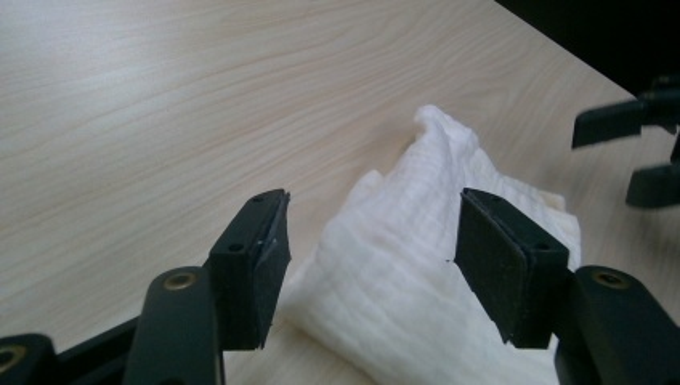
Comparing the spot at x=93, y=287 and the spot at x=337, y=84, the smaller distance from the camera belongs to the spot at x=93, y=287.
Going straight from the spot at x=433, y=18 to the spot at x=15, y=109 covers 0.371 meters.
From the viewpoint of this photo, the spot at x=505, y=236 is 0.077 meters away.
